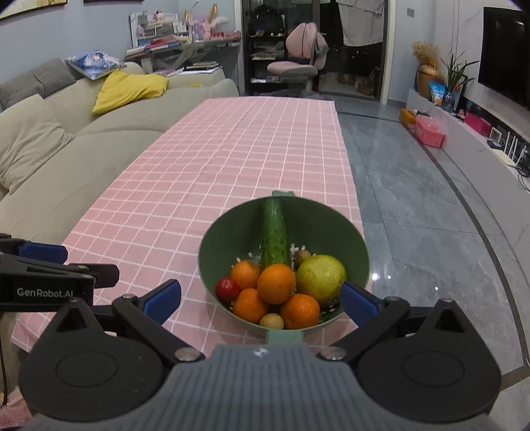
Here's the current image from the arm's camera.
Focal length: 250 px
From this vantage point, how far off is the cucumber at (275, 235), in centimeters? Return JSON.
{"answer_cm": 31}
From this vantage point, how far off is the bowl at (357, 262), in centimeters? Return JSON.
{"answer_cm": 28}
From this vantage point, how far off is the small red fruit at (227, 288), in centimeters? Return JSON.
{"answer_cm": 28}
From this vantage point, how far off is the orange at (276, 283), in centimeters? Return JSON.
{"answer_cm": 25}
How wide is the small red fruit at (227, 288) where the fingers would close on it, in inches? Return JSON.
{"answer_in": 1}
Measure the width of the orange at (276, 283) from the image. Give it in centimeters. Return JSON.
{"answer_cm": 4}
